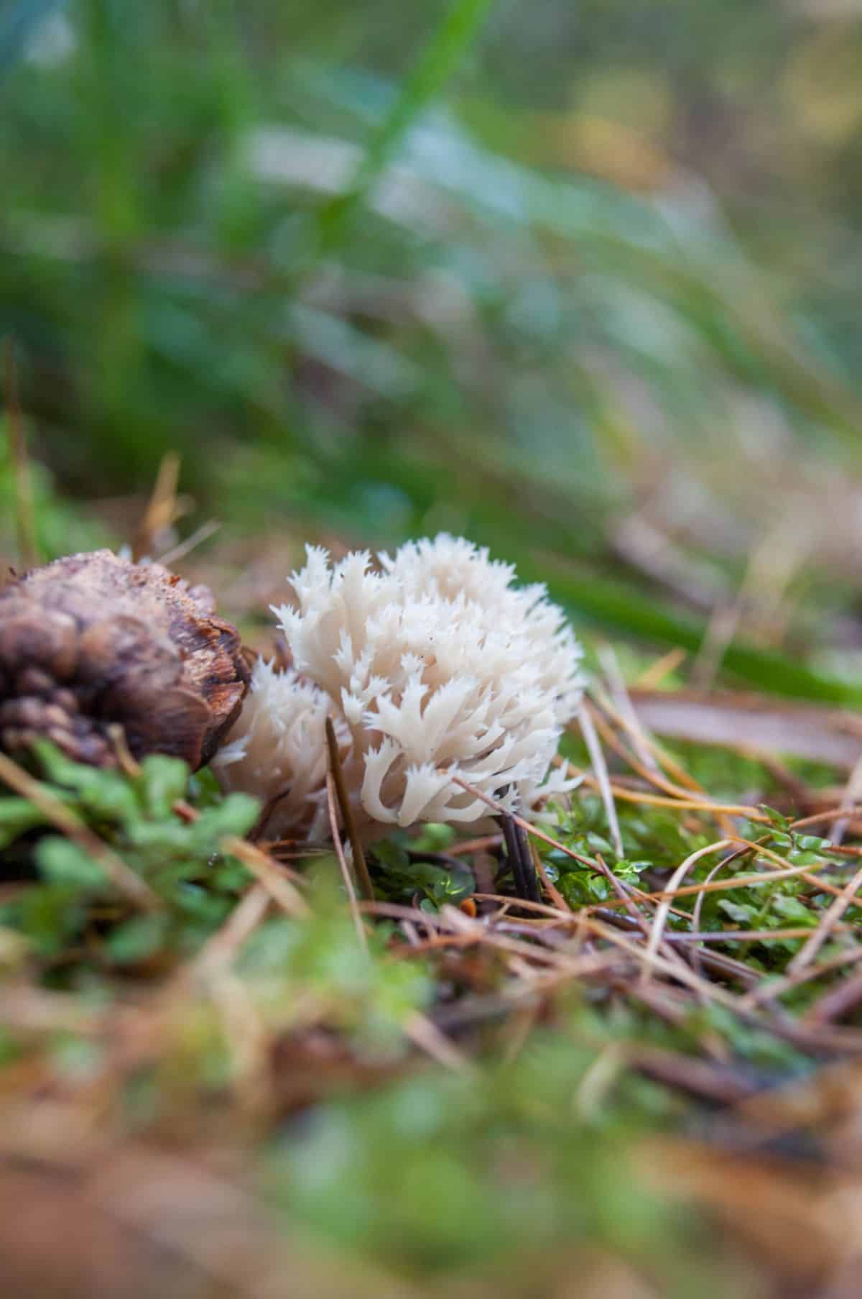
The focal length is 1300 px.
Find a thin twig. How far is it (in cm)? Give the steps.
Location: (344, 863)
Endpoints: (326, 773), (366, 951)
Apparent size = sqrt((366 - 326)^2 + (951 - 773)^2) = 182 px
Real size ≈ 2.5 cm
Depth = focal length * real size / apparent size = 1300 * 2.5 / 182 = 17.9 cm
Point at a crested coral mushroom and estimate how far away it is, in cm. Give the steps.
Location: (416, 685)
Endpoints: (244, 713), (579, 659)
Apparent size = sqrt((579 - 244)^2 + (713 - 659)^2) = 339 px
Real size ≈ 4.8 cm
Depth = focal length * real size / apparent size = 1300 * 4.8 / 339 = 18.4 cm
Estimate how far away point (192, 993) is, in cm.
13.1
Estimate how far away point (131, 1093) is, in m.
0.124
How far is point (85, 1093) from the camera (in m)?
0.123
